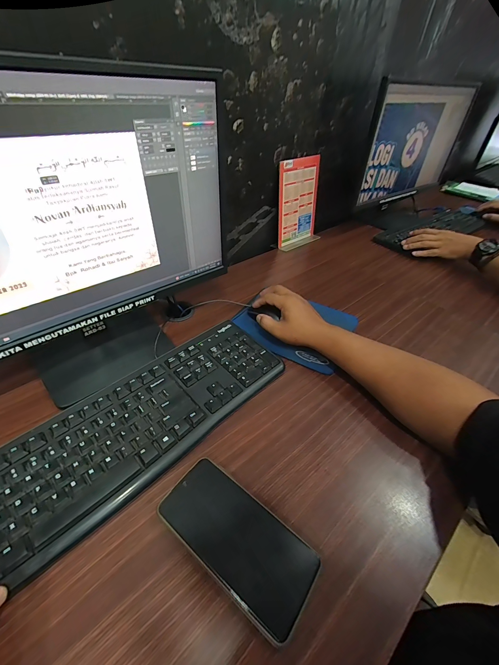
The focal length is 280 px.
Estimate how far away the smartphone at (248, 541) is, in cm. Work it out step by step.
Edge pixels: (178, 482), (303, 608)
Actual size across the view ≈ 18.3 cm
Apparent size = √((303 − 178)² + (608 − 482)²) = 177 px
Depth = focal length × actual size / apparent size = 280 × 18.3 / 177 = 28.9 cm
